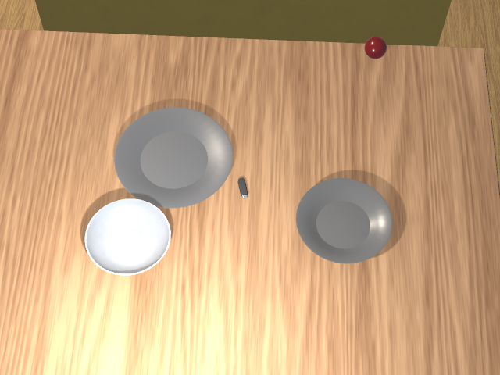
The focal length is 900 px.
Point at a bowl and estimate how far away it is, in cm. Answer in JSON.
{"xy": [127, 237], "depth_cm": 154.7}
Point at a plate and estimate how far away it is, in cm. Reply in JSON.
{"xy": [173, 157], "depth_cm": 162.8}
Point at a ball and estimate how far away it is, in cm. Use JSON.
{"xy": [375, 48], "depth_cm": 171.4}
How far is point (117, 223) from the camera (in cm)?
155.8
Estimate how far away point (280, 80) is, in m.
1.722
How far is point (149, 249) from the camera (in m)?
1.536
